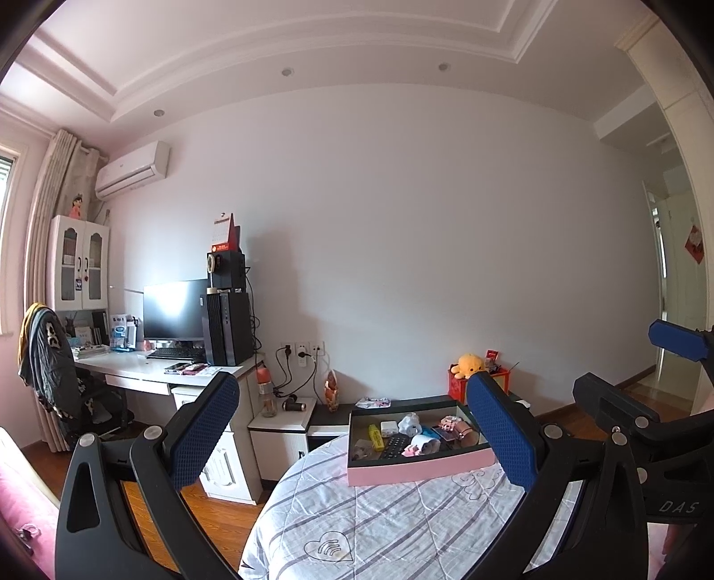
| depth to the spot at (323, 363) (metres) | 1.551 |
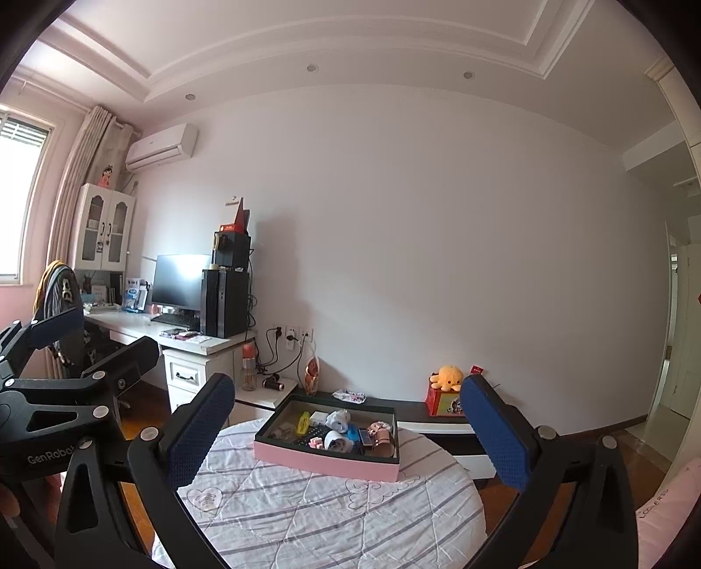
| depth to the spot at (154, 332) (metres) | 1.254 |
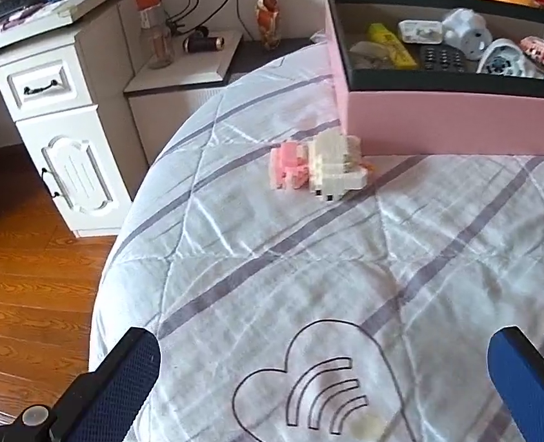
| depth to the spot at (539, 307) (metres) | 0.151 |
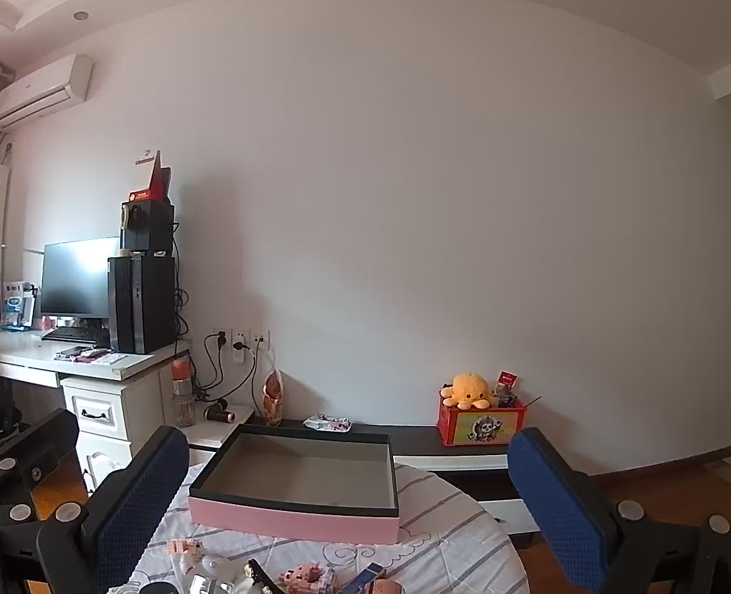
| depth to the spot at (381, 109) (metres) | 1.521 |
